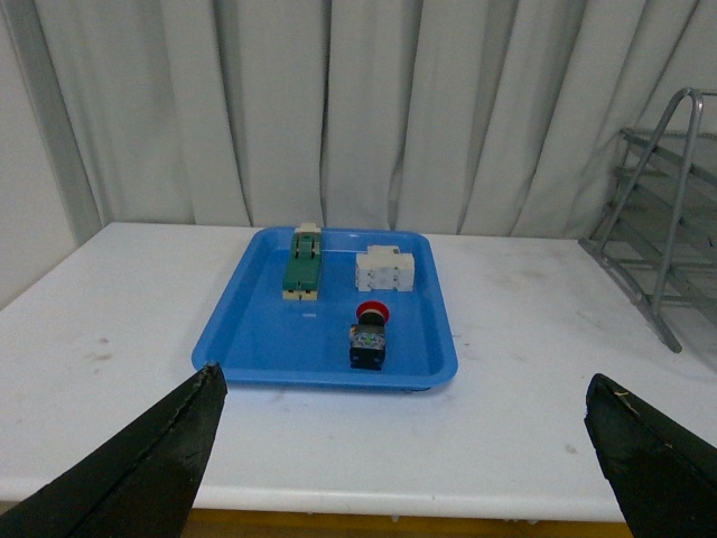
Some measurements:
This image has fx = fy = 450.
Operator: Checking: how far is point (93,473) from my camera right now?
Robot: roughly 7 cm
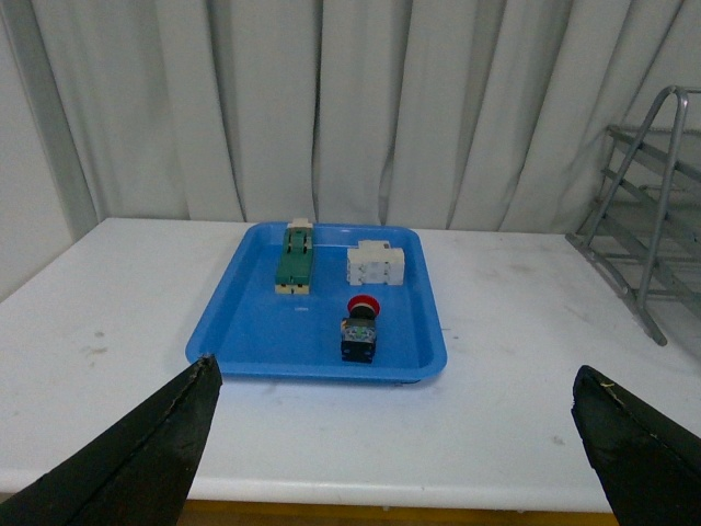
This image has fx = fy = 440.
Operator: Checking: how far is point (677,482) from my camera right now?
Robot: roughly 7 cm
